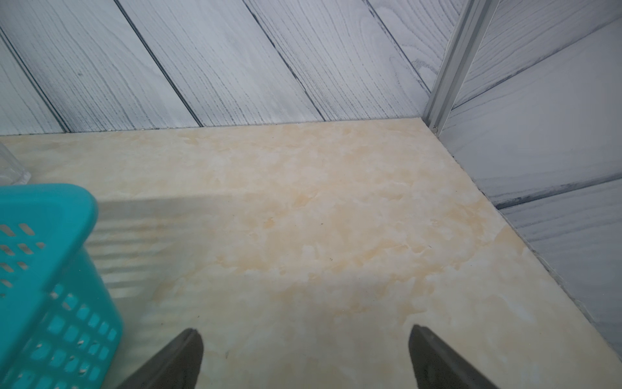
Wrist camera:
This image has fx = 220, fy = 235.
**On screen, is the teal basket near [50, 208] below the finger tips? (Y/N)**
N

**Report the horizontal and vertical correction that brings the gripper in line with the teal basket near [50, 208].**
13.8 cm left, then 3.5 cm up

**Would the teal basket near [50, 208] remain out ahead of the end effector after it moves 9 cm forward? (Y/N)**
N

